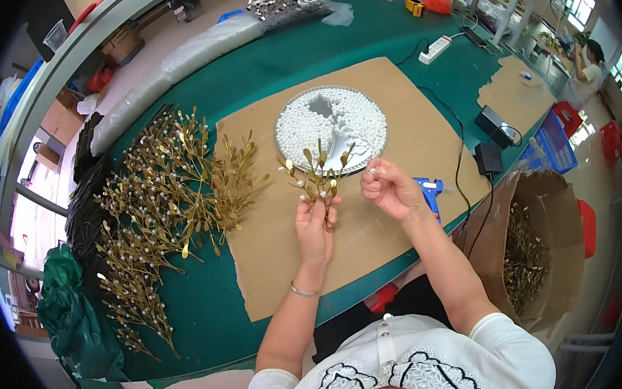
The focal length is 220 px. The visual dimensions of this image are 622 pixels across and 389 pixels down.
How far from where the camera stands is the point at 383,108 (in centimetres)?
49.8

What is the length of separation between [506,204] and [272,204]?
60.1 centimetres

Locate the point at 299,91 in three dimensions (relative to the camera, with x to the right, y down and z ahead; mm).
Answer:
(-34, -281, 561)

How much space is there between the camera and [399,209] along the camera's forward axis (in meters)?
0.34

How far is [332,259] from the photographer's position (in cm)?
41.4

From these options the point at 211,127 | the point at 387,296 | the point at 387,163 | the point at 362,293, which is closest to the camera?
the point at 387,163

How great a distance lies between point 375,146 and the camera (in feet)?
1.56

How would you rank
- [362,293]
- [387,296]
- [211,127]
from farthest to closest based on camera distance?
1. [387,296]
2. [211,127]
3. [362,293]

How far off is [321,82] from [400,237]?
1.471ft

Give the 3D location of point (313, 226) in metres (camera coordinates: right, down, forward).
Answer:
(0.005, 0.053, 0.371)

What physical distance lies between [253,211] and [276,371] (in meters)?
0.32

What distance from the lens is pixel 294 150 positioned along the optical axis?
0.49 m

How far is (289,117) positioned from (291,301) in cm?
41.2

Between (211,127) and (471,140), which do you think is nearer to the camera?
(471,140)

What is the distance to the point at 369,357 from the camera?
0.808 ft

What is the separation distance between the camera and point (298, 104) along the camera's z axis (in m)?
0.54

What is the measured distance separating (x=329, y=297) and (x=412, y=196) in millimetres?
246

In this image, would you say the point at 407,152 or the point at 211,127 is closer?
the point at 407,152

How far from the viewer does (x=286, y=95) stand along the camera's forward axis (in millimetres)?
562

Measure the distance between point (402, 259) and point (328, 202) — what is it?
0.20 metres

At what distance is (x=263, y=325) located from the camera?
398 mm

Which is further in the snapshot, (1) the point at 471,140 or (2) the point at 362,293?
(1) the point at 471,140

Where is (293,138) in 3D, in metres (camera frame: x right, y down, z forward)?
(-0.041, -0.129, 0.503)
